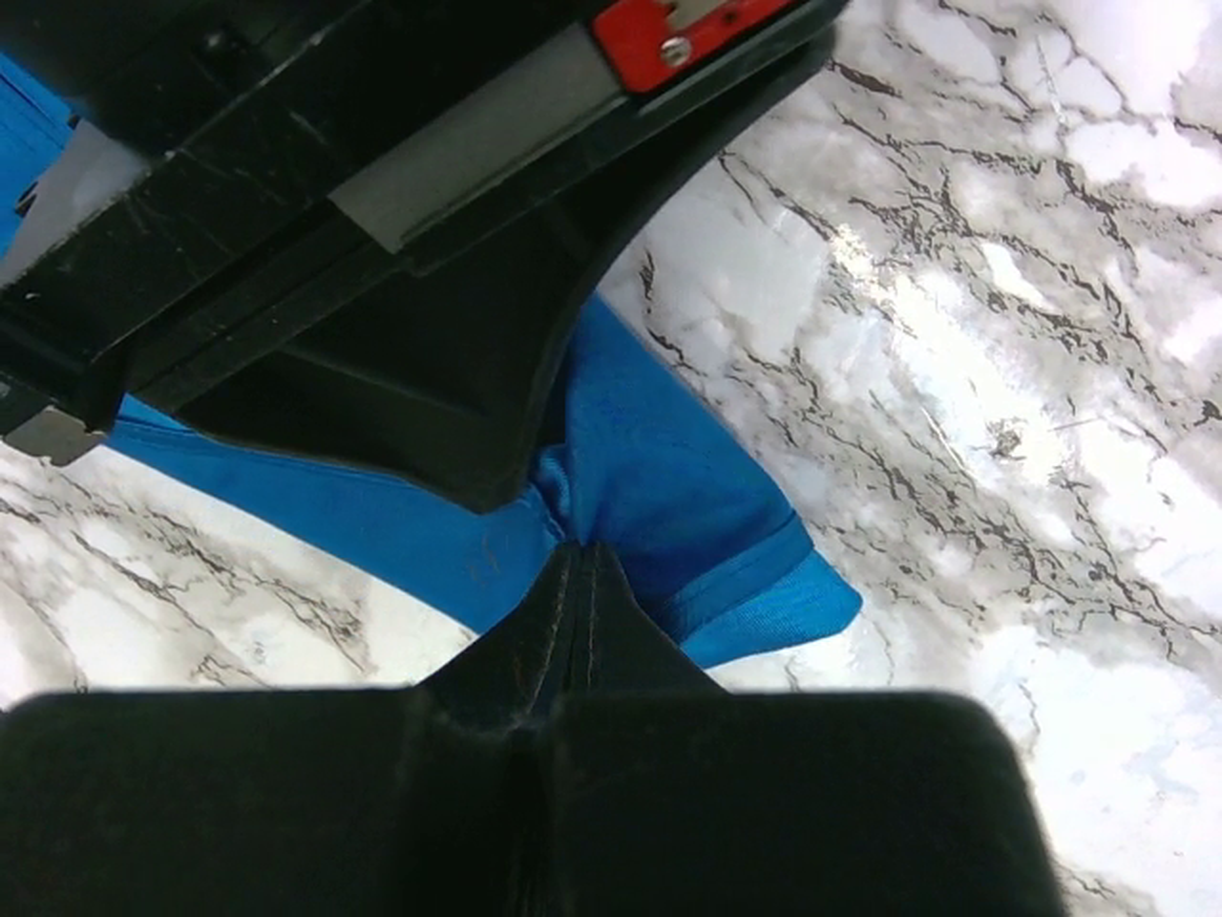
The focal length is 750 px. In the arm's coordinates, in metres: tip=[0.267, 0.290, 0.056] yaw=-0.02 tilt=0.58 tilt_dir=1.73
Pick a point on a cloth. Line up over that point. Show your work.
Cloth: pixel (646, 476)
Going straight down, the gripper lands at: (610, 491)
Offset right in the picture ≈ 0.012 m
Offset up in the picture ≈ 0.015 m
Picture right, in the arm's axes = (cos(yaw), sin(yaw)) = (cos(-0.02), sin(-0.02)) = (1.000, -0.020)
Picture up, in the arm's axes = (-sin(yaw), cos(yaw)) = (0.020, 1.000)
Move = offset right · picture right + offset up · picture up = 0.012 · (1.000, -0.020) + 0.015 · (0.020, 1.000) = (0.012, 0.015) m
Target = tip + move = (0.267, 0.290) + (0.012, 0.015) = (0.279, 0.305) m
Distance to move = √(0.012² + 0.015²) = 0.019 m
Already lined up (within 0.02 m)? 0.019 < 0.02, so yes
